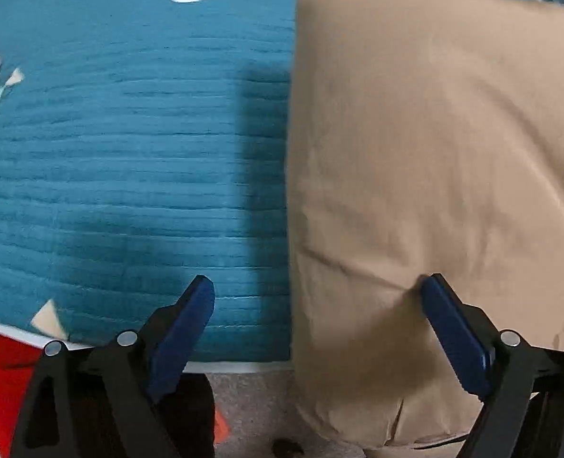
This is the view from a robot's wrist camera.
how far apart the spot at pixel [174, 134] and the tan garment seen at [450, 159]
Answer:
176 mm
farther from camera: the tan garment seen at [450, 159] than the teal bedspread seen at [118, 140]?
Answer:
No
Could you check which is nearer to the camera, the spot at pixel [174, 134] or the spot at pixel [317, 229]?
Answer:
The spot at pixel [317, 229]
